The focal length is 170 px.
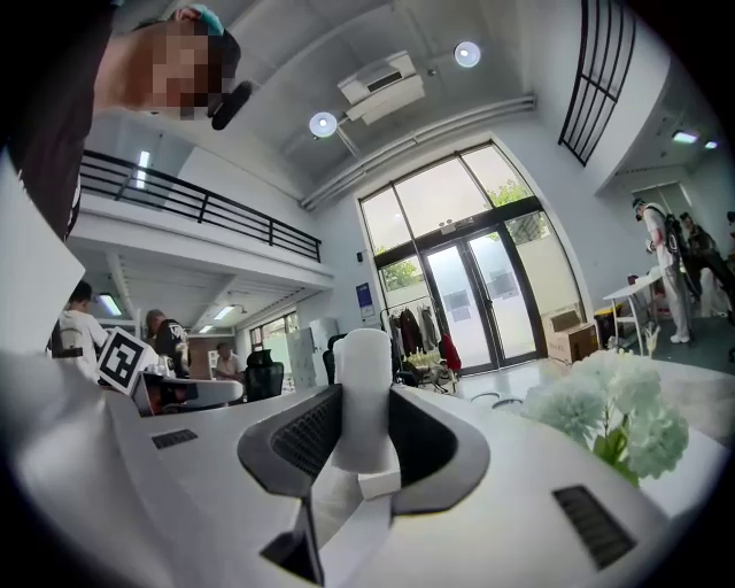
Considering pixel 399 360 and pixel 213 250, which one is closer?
pixel 213 250

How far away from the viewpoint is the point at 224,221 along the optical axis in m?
2.20

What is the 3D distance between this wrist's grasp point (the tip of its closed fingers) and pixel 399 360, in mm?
2830

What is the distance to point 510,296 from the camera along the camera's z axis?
2460 millimetres

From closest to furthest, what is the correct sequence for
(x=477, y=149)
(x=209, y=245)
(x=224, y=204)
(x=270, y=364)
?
(x=270, y=364) → (x=209, y=245) → (x=224, y=204) → (x=477, y=149)

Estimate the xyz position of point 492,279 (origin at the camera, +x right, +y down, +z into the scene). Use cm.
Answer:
(217.6, -29.2, 263.3)

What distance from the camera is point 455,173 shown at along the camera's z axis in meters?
3.05

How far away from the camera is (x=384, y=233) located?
3.66 meters

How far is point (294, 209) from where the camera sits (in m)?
3.70

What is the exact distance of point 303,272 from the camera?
10.209 feet

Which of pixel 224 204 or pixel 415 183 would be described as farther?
pixel 415 183

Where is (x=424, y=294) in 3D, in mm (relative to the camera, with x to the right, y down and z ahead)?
(1067, -33, 3145)

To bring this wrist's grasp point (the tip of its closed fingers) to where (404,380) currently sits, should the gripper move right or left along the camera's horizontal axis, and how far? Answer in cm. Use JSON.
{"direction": "right", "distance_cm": 60.8}

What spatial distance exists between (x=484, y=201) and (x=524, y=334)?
256.2 cm

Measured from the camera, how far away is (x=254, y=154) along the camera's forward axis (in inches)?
110.32

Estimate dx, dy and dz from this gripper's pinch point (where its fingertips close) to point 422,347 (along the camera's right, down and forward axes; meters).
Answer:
(0.900, 0.781, 2.587)

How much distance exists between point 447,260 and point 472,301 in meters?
0.88

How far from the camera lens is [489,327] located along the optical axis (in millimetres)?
2583

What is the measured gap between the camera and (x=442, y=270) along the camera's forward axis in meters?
3.04

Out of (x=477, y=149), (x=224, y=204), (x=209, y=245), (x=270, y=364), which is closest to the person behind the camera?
(x=270, y=364)

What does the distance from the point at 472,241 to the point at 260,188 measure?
4.40 metres

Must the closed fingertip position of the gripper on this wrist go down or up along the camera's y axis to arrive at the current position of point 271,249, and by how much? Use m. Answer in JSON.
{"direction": "up", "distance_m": 0.813}

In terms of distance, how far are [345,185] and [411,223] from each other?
1.82 metres

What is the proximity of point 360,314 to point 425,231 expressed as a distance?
2.10m

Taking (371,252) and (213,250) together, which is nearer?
(213,250)

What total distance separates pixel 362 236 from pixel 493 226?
8.423 feet

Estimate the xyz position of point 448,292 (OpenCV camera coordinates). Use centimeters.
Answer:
(147.0, -7.4, 296.6)
